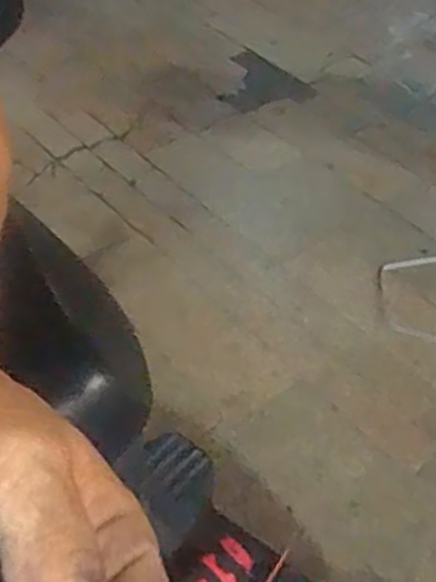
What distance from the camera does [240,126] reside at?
2.11 meters

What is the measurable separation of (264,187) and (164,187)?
10.33 inches

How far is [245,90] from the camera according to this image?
7.292ft

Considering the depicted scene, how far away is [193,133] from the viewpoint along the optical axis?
2031mm

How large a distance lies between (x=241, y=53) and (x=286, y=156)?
55.5 cm

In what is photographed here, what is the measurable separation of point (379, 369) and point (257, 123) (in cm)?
91.4

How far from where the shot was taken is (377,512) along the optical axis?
4.246 ft

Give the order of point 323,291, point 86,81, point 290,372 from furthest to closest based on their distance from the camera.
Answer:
1. point 86,81
2. point 323,291
3. point 290,372

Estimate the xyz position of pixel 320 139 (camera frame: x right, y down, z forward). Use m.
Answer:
(0.303, -0.446, 2.102)

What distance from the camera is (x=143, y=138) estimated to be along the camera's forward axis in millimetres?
2026

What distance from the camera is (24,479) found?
185 millimetres

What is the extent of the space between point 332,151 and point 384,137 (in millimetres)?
192

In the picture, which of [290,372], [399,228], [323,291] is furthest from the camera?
[399,228]

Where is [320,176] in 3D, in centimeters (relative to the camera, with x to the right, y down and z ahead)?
(28.7, -31.8, 199.3)

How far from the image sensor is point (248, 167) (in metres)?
1.98

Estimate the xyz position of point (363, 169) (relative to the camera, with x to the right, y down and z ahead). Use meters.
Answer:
(0.411, -0.344, 2.017)

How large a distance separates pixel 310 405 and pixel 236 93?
44.28 inches

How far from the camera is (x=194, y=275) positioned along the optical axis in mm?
1686

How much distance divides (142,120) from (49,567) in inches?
77.20

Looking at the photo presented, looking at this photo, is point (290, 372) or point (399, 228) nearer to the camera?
point (290, 372)

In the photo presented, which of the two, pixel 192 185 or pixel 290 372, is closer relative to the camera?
pixel 290 372

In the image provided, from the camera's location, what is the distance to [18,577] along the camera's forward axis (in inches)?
6.86

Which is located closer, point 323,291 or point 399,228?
point 323,291
